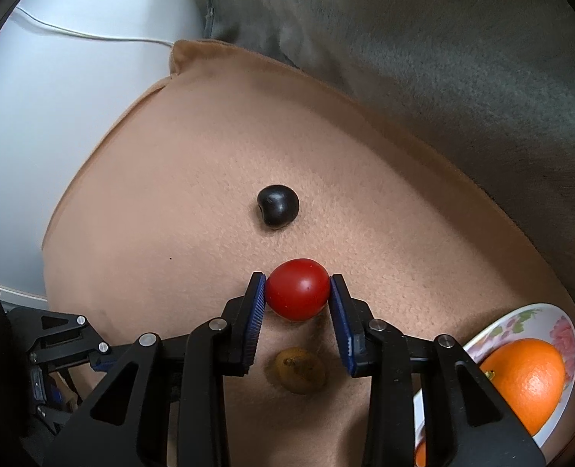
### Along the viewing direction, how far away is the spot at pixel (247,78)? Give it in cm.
The spot at pixel (247,78) sits about 20.2 cm away.

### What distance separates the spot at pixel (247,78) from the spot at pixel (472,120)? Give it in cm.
Around 21.1 cm.

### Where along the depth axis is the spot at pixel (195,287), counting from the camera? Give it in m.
0.158 m.

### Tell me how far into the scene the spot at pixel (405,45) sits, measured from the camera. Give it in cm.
Depth: 7.7 cm.

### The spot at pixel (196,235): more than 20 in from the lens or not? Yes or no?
no

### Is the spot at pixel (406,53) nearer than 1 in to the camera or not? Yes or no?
no

